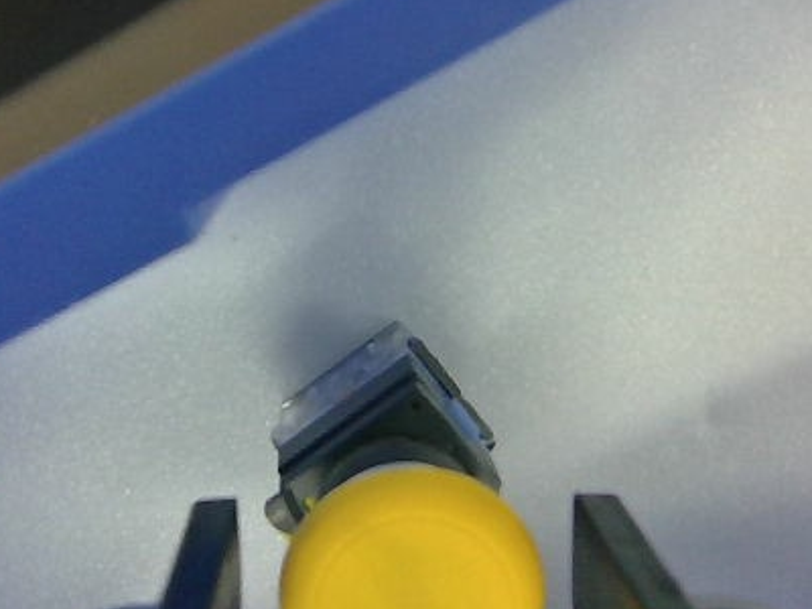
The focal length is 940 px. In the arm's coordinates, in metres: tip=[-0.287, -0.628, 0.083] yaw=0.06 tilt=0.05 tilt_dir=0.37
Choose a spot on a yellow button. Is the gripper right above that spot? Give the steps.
Yellow button: at (415, 589)
Where the gripper would land: (404, 544)
Gap right in the picture ≈ -0.002 m
Gap up in the picture ≈ 0.010 m (measured parallel to the ground, though from here the point appears below the landing spot)
Picture right, in the arm's axes = (cos(yaw), sin(yaw)) = (cos(0.06), sin(0.06)) = (0.998, 0.060)
Picture up, in the arm's axes = (-sin(yaw), cos(yaw)) = (-0.060, 0.998)
Move = gap right × picture right + gap up × picture up = -0.002 × (0.998, 0.060) + 0.010 × (-0.060, 0.998) = (-0.003, 0.010) m
New position = tip + move = (-0.287, -0.628) + (-0.003, 0.010) = (-0.290, -0.618) m
Length of the move = √((-0.003)² + 0.010²) = 0.010 m
Lined up (within 0.02 m)? 0.010 < 0.02, so yes
